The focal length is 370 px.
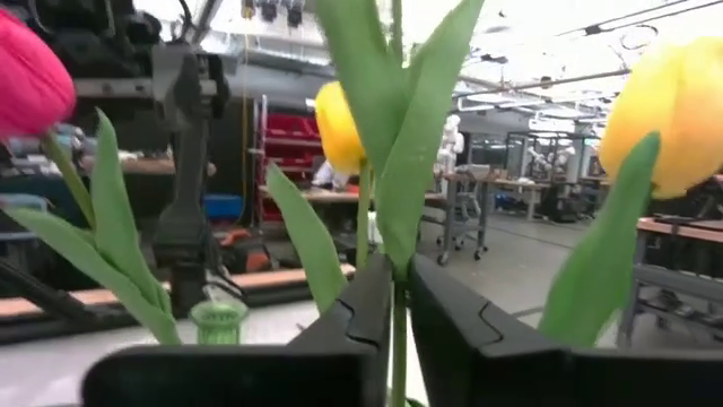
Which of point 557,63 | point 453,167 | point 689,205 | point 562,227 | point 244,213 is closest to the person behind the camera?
point 689,205

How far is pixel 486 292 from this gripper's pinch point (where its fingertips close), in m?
3.344

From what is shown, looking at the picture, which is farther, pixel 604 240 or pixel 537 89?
pixel 537 89

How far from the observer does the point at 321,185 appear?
355.6 cm

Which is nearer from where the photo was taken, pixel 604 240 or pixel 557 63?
pixel 604 240

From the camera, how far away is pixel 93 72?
0.849 ft

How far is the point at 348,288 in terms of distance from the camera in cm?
8.0

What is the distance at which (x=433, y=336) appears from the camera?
78mm

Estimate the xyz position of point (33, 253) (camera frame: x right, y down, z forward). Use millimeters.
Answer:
(-1947, 285, 2129)

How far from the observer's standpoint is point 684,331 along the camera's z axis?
2.402 m

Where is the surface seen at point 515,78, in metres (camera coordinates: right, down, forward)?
(2.170, -1.809, 5.183)

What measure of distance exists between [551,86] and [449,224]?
268.0 cm

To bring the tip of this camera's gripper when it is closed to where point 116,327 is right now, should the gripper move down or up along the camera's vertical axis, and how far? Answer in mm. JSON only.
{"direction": "down", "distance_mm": 160}

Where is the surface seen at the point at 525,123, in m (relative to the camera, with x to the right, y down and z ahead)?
(2.369, -1.191, 5.309)

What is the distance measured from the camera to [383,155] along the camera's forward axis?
98 millimetres

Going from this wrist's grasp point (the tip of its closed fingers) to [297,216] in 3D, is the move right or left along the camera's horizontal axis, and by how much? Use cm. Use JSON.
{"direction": "left", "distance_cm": 3.9}

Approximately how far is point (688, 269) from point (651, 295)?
0.296 m

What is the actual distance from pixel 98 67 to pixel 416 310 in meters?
0.293

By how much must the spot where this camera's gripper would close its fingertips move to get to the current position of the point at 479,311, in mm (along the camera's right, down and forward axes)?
(12, 2, -39)

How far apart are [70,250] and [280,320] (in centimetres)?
48.0

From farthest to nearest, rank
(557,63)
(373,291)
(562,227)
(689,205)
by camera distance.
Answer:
(562,227)
(557,63)
(689,205)
(373,291)

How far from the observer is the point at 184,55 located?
0.870ft

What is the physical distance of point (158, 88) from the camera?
246 mm

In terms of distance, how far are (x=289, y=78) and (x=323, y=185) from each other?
6.550 feet

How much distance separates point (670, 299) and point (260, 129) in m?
3.986

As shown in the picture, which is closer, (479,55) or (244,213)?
(244,213)

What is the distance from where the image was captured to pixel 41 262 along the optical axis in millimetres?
2201
